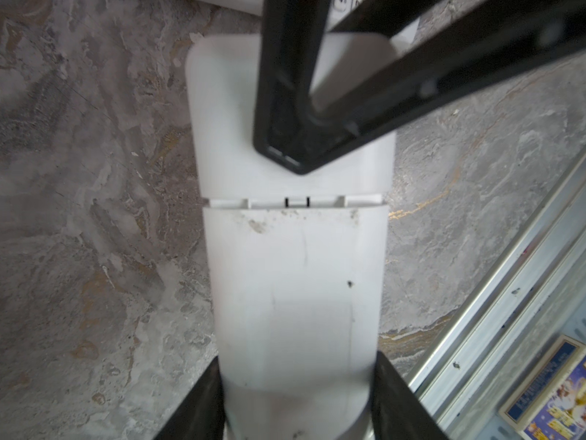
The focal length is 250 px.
[request] Depth to the white remote control @ (296, 285), please. Measure in mm. A rough figure will do. Don't use digits.
[reply] seventy millimetres
[request] What is the depth value of the card box @ (557, 389) (mm)? A rough figure will do. Don't use digits.
[reply] one hundred ninety-seven millimetres
[request] Which object, the spot at pixel (5, 161) or the metal rail @ (523, 304), has more distance to the camera?
[reply] the metal rail @ (523, 304)
[request] Estimate depth: the spot at pixel (312, 421). Measure in mm. A rough figure will do. Don't use digits.
[reply] eighty-two millimetres
